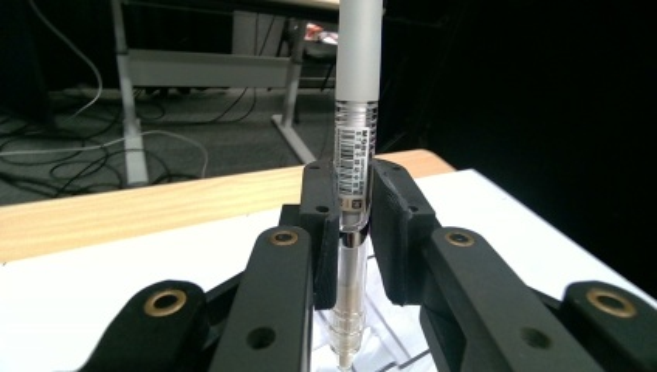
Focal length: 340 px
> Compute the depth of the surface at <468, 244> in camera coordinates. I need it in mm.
73 millimeters.
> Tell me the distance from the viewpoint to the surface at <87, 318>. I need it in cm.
24.3 centimeters.
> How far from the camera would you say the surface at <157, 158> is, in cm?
140.3 centimeters.
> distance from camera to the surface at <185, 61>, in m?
1.361 meters.
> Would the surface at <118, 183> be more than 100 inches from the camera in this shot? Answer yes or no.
No.
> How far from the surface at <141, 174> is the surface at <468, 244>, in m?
1.404 meters.
